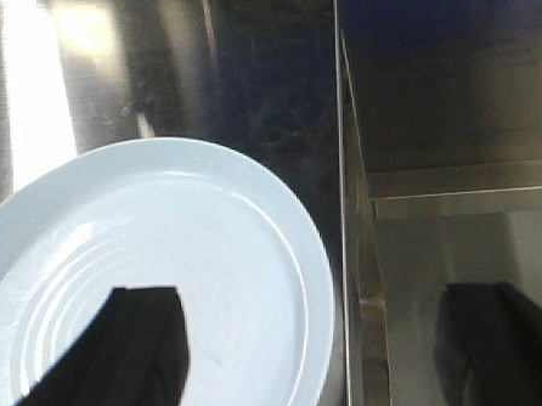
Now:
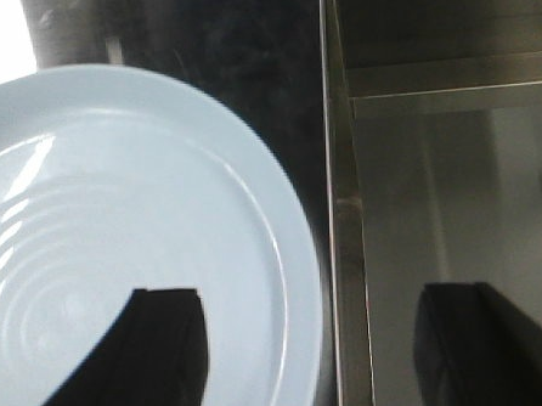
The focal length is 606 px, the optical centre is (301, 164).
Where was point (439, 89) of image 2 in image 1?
[454, 191]
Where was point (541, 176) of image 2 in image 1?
out of view
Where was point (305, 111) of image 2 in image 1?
[325, 174]
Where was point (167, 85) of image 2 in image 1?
[219, 152]
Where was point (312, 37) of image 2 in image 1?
[332, 120]
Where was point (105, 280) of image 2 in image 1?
hidden
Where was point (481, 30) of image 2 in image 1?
[491, 141]
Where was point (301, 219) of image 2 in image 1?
[320, 250]
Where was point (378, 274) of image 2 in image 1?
[403, 381]
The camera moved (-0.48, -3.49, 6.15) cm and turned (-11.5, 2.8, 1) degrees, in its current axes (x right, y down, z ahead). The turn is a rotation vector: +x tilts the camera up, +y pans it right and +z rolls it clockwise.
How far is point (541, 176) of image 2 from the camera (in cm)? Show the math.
Same point in image 1: out of view, so can't triangulate
Depth ≈ 105.2 cm
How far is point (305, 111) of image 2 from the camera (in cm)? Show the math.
Same point in image 1: (325, 174)
Lens distortion: small
With the camera's turn undone = (325, 174) rotated by (11.5, -2.8, -1) degrees = (295, 51)
Parallax in y = 51 - 111 = -60 px
Pixels from centre = 51 - 164 = -113 px
Depth = (focal length × move down - pixels from centre × move ahead) / parallax = (606 × (-3.49) - (-113) × 6.15) / (-60) = (-2114.94 - (-694.95)) / (-60) = -1419.99 / (-60) = 23.7 cm
